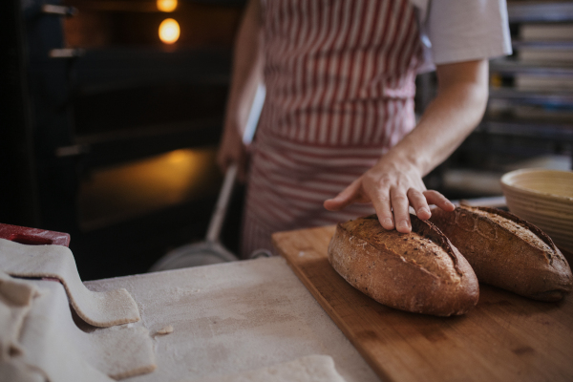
**Question:** How much distance separates the camera from the baked bread loaf at <405, 266>? Reply in plain English.
**Answer:** Somewhere near 73.7 centimeters.

**Question:** Tell me how far it is between the baked bread loaf at <405, 266> and point <249, 323>. Reply in plain English.
**Answer:** Around 22.3 centimeters, point to point.

**Question:** Point <267, 327> is how far from point <396, 266>? Reply in plain English.
**Answer:** It's about 19.1 centimeters.

**Question:** Tell me the distance between the camera and point <267, 327>. Reply in plain English.
**Answer:** I'd say 74.3 centimeters.

**Question:** How far does the camera sit from point <422, 254>? Reply in plain English.
**Answer:** Point <422, 254> sits about 75.1 centimeters away.

**Question:** In this photo, does point <249, 323> lie less than 150 centimeters from the point the shot was taken from?
**Answer:** yes

**Question:** Say the depth of point <396, 266>. Reply in plain English.
**Answer:** Depth: 74.3 centimeters.

